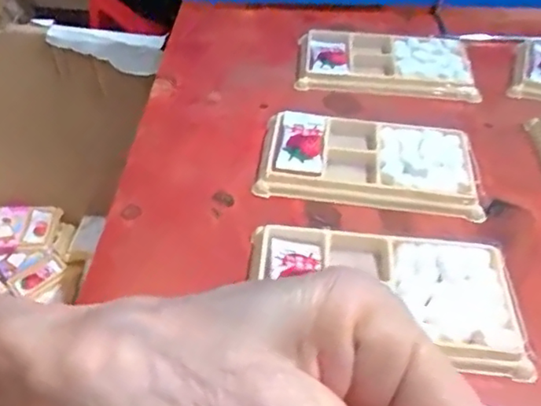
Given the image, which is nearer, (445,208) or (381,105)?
(445,208)

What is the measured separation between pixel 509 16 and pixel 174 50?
0.32 m

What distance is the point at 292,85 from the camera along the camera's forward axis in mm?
466

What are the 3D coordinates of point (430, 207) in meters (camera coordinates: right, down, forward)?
(0.098, 0.003, 0.361)

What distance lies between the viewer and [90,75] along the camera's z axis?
0.66 metres

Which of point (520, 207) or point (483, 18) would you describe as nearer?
point (520, 207)

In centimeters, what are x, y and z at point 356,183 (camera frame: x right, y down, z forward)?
(5.3, -1.2, 36.3)

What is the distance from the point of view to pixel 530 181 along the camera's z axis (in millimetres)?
387

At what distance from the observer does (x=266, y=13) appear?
0.53 metres

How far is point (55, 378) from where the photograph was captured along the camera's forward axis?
0.408 feet

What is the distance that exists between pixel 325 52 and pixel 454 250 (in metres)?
0.22

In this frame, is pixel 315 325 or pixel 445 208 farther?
pixel 445 208

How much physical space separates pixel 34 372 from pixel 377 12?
49.5 centimetres

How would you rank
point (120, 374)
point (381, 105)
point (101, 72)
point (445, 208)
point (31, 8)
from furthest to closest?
point (31, 8) → point (101, 72) → point (381, 105) → point (445, 208) → point (120, 374)

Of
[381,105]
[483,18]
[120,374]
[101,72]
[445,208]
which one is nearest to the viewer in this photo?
[120,374]

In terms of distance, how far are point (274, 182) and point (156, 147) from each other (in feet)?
0.31

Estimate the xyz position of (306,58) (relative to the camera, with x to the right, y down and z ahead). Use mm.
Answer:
(28, -113, 456)

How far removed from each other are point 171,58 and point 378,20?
0.664ft

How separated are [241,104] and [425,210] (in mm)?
159

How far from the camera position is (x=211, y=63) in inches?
18.95

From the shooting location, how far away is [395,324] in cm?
13.2

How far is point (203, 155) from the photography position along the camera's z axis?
0.40 m

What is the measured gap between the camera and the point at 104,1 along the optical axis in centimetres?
123.3
